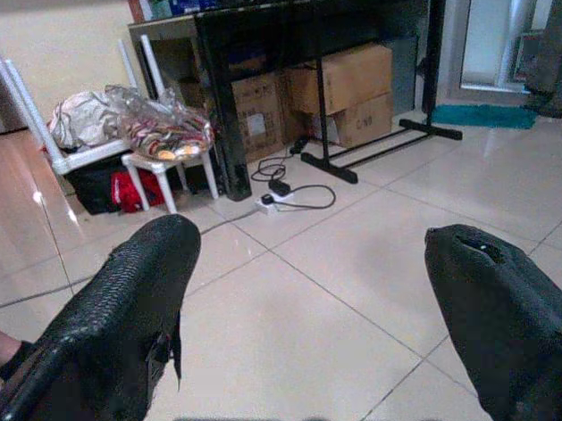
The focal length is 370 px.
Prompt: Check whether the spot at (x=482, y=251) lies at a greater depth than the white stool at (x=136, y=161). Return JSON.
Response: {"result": false}

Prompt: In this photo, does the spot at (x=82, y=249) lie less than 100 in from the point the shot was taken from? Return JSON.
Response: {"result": true}

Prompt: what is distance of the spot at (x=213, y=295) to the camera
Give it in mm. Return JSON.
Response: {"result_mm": 1035}

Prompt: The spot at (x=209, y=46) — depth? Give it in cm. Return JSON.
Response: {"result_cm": 121.2}

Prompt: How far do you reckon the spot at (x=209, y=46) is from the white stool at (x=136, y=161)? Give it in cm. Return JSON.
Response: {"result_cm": 48.5}

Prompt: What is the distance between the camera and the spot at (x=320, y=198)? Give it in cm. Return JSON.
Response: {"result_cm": 140.8}

